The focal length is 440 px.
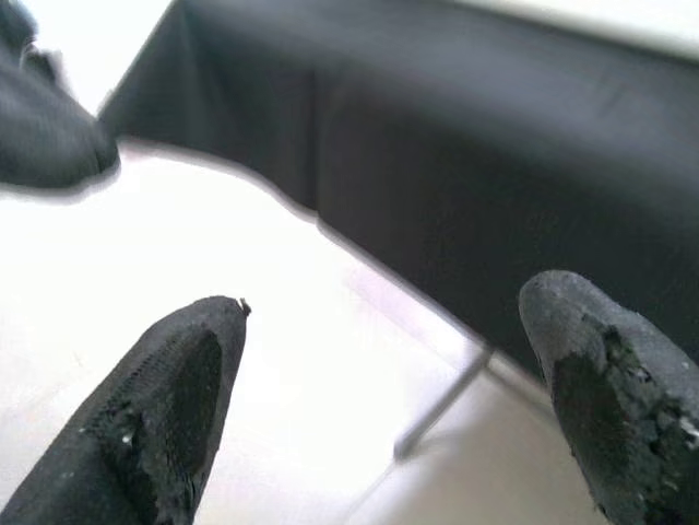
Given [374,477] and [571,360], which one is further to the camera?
[374,477]

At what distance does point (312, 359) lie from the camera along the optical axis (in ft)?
2.836

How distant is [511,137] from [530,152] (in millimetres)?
10

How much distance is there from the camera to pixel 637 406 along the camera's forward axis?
6.3cm

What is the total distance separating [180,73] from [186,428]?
29.1 cm

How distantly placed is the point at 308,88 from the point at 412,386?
0.679 meters

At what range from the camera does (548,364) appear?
0.088 meters

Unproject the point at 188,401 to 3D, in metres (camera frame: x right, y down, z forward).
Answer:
(-0.026, 0.023, 0.072)

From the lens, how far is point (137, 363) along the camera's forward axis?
69 millimetres

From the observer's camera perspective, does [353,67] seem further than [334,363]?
No

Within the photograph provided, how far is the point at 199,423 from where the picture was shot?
7.5cm

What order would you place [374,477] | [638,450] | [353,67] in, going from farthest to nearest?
[374,477] → [353,67] → [638,450]

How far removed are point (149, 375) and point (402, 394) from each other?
2.626 feet

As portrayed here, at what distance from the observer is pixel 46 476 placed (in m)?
0.056

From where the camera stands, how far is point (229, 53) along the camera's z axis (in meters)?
0.290

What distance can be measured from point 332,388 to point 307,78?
0.665 m

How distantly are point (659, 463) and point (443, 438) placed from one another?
2.551 feet

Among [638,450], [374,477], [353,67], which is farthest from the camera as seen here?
[374,477]

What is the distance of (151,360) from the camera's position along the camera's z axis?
70 mm

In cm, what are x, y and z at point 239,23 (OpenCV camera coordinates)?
(-6.6, -14.2, 27.6)

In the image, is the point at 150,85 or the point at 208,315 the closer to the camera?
the point at 208,315

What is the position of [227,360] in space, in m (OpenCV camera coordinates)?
(-0.023, 0.020, 0.088)

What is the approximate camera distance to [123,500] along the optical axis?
61 mm
